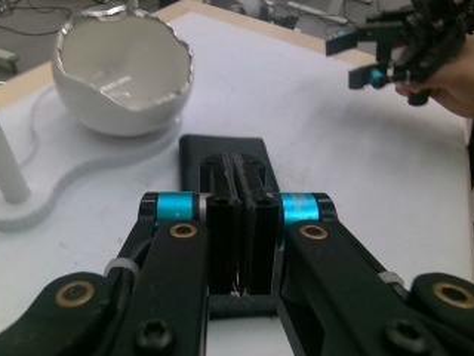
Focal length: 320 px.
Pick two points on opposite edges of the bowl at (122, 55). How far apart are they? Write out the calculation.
Real span ≈ 12.7 cm
Opposite edges: (54, 71), (191, 71)
Span in the image = 191 − 54 = 137 px
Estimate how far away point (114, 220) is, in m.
0.283
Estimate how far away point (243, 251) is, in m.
0.091
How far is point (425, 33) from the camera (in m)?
0.328
